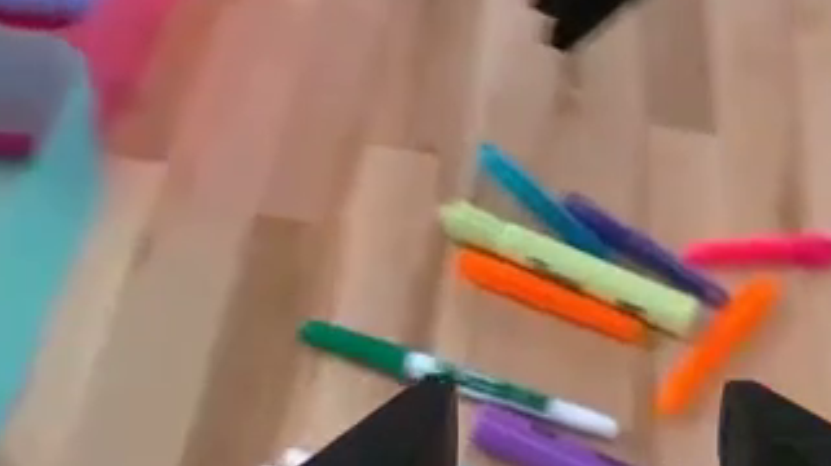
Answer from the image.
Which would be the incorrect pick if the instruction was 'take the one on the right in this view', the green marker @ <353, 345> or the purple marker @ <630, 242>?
The green marker
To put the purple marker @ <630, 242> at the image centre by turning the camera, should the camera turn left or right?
Right
